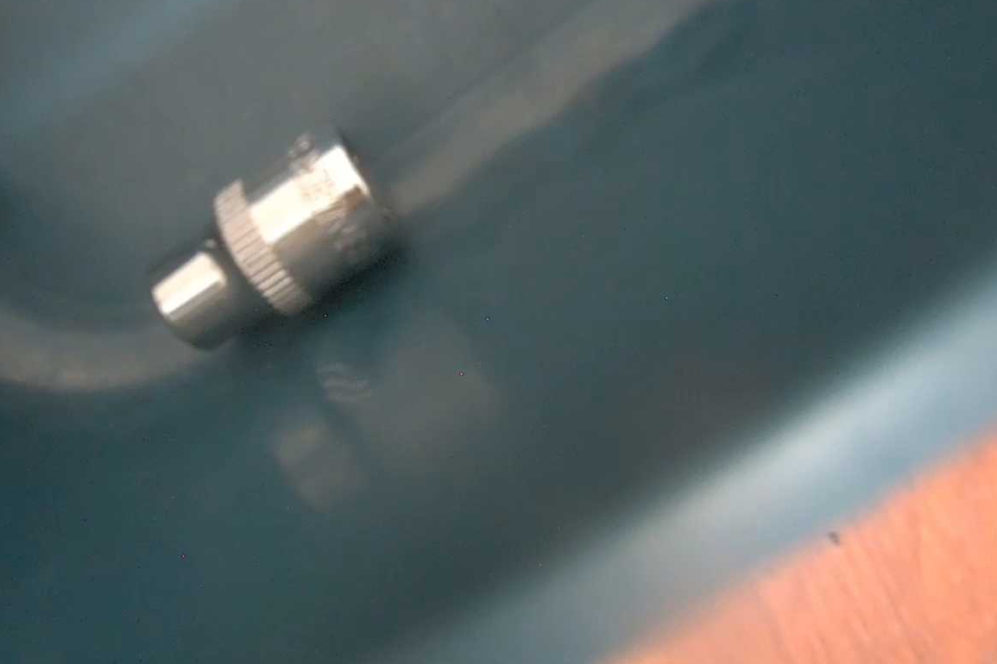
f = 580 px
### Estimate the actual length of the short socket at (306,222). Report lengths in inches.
1.1

